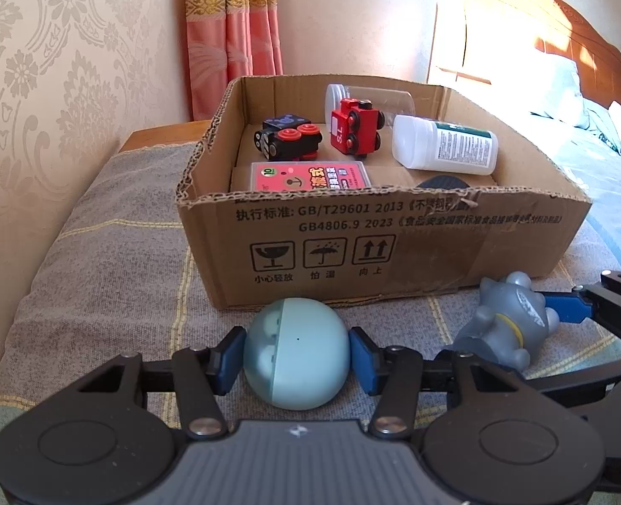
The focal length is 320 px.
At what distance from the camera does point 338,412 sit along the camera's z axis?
0.448 feet

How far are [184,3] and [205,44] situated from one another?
0.534ft

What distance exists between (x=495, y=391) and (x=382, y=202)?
87mm

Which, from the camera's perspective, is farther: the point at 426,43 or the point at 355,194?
the point at 426,43

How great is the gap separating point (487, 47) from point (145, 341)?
1.521 meters

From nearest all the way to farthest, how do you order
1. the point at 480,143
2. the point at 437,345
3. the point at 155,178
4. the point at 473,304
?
the point at 437,345 → the point at 473,304 → the point at 480,143 → the point at 155,178

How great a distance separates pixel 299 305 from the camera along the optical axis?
0.490 feet

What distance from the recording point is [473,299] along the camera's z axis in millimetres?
188

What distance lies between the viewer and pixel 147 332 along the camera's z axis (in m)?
0.159

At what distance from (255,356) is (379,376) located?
0.190 ft

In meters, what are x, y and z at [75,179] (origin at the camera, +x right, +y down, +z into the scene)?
(-0.254, -0.081, 0.264)

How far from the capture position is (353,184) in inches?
8.77

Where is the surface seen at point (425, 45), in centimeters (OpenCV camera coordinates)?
(54.7, -96.4, 116.1)

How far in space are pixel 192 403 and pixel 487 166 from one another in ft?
0.904

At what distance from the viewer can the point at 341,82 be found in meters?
0.312

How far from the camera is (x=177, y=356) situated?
0.092m

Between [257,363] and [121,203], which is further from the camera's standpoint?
[121,203]

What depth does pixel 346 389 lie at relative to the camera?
0.145 m

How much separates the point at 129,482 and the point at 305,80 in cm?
35.8

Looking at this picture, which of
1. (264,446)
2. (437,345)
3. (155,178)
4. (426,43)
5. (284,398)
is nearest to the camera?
(264,446)

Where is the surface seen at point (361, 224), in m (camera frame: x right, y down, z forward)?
(0.023, -0.013, 0.139)

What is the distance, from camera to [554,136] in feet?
2.664

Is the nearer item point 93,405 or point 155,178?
point 93,405
